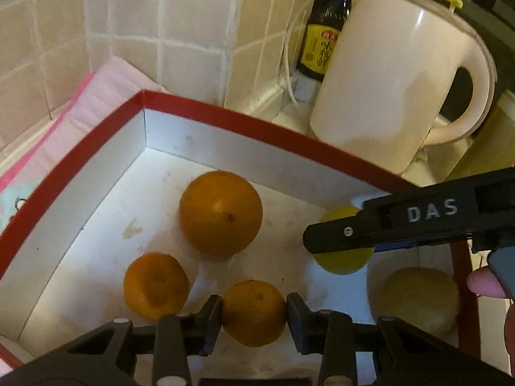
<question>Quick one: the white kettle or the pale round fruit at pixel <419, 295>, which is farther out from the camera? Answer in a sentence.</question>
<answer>Given the pale round fruit at pixel <419, 295> and the white kettle, the farther one from the lens is the white kettle.</answer>
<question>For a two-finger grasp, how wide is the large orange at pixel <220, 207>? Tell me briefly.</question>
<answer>The large orange at pixel <220, 207> is roughly 5.4 cm across.</answer>
